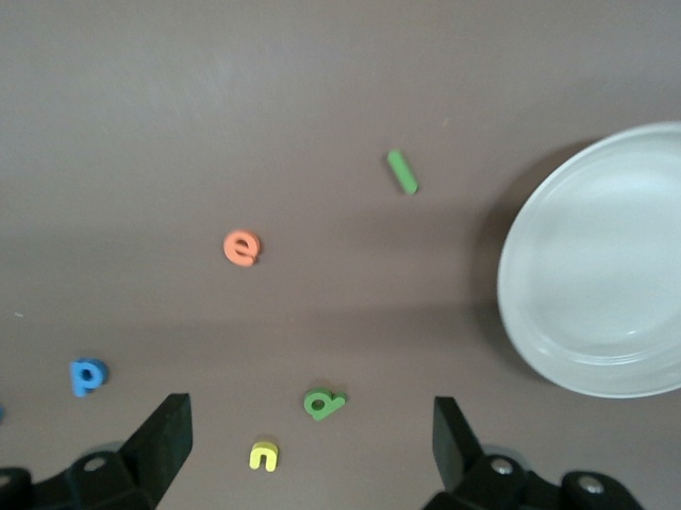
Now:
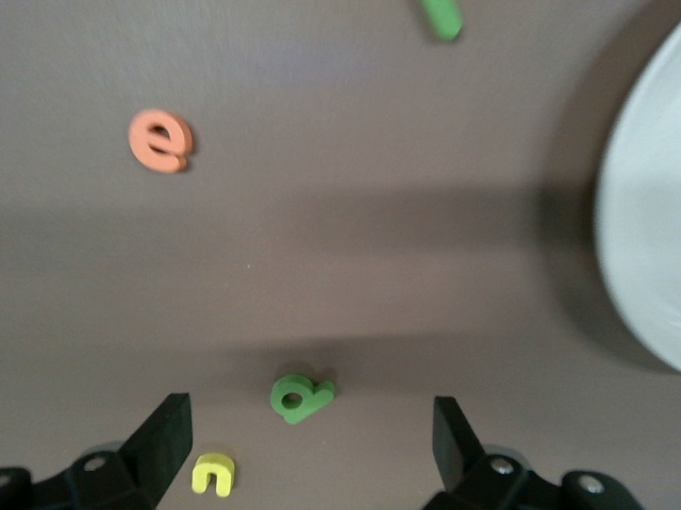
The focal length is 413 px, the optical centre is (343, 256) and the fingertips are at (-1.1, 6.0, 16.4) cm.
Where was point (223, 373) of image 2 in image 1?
[272, 386]
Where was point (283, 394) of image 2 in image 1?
[312, 400]
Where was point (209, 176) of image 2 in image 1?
[270, 268]
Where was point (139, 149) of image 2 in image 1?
[229, 252]
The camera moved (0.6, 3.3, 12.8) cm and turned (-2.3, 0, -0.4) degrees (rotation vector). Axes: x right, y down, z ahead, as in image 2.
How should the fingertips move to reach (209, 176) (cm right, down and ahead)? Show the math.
In image 1: (270, 268)
Lens distortion: small
Without the rotation = (270, 268) rotated by (2.3, 0, 0.4) degrees = (270, 251)
Parallax in y = 251 - 176 = 75 px
Pixels from centre = 251 - 256 = -5 px
Depth = (focal length · move down - pixels from centre · move ahead) / parallax = (413 · 3.3 - (-5) · 12.8) / 75 = (1362.9 - (-64)) / 75 = 1426.9 / 75 = 19.0 cm
Right of the camera = (x - centre x) · depth / focal length = (209 - 343) · 19.0 / 413 = -6.2 cm
Down from the camera = (y - centre y) · depth / focal length = (176 - 256) · 19.0 / 413 = -3.7 cm
Offset = (right, down, depth) - fingertips = (-6.2, -3.7, 19.0) - (-1.1, 6.0, 16.4) = (-5.1, -9.7, 2.6) cm
Between the fingers? no
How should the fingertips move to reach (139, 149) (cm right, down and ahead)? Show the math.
In image 1: (229, 252)
Lens distortion: small
Without the rotation = (229, 252) rotated by (2.3, 0, 0.4) degrees = (229, 235)
Parallax in x = 229 - 139 = 90 px
Pixels from centre = 229 - 343 = -114 px
Depth = (focal length · move right - pixels from centre · move ahead) / parallax = (413 · 0.6 - (-114) · 12.8) / 90 = (247.8 - (-1459.2)) / 90 = 1707 / 90 = 19.0 cm
Right of the camera = (x - centre x) · depth / focal length = (139 - 343) · 19.0 / 413 = -9.4 cm
Down from the camera = (y - centre y) · depth / focal length = (149 - 256) · 19.0 / 413 = -4.9 cm
Offset = (right, down, depth) - fingertips = (-9.4, -4.9, 19.0) - (-1.1, 6.0, 16.4) = (-8.3, -10.9, 2.6) cm
Between the fingers? no
